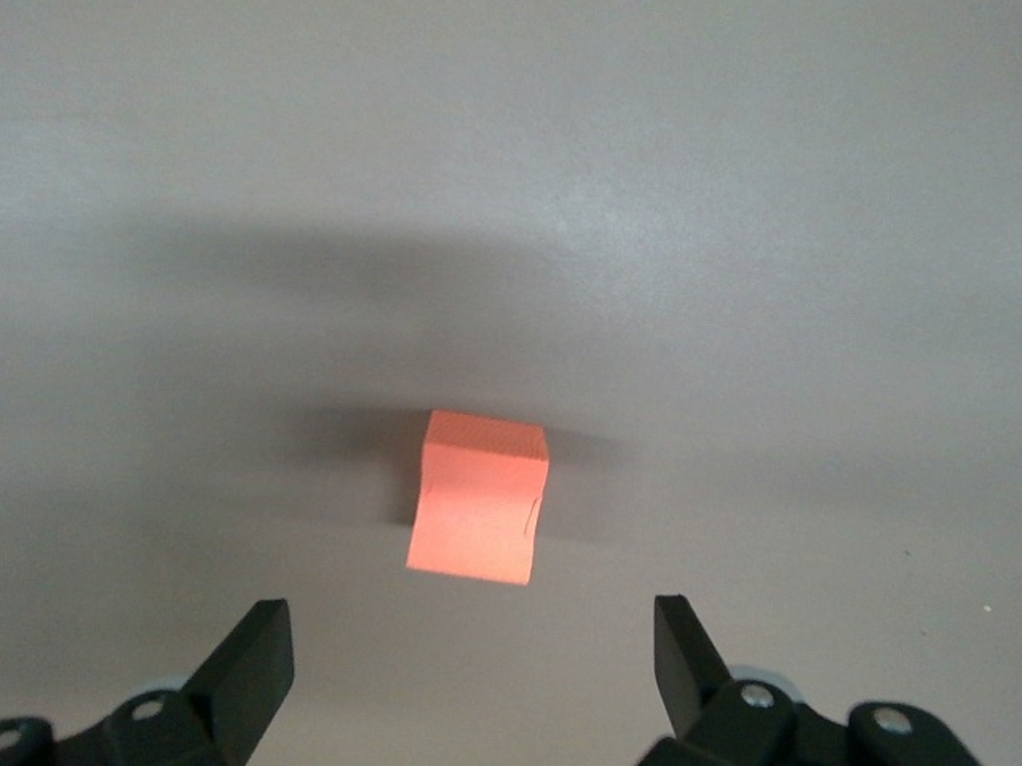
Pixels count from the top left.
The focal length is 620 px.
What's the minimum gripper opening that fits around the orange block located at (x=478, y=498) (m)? About 0.056m across.
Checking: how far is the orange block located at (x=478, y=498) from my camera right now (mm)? About 286mm from the camera.
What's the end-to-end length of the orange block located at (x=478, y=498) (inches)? 3.1in.
